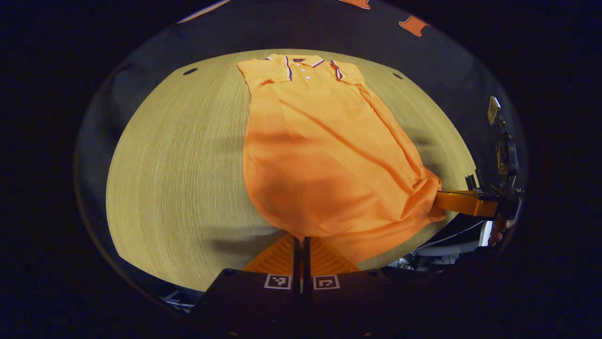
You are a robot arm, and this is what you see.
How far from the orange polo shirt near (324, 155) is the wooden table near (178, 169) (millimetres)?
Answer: Approximately 206 mm.
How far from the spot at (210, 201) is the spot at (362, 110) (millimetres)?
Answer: Approximately 292 mm.
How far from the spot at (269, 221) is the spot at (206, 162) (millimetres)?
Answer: Approximately 120 mm.
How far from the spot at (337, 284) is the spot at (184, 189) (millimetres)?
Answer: Approximately 200 mm.
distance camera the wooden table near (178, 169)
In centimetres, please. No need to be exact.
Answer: Approximately 16 cm.
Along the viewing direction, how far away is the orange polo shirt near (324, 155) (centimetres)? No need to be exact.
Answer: Approximately 19 cm.
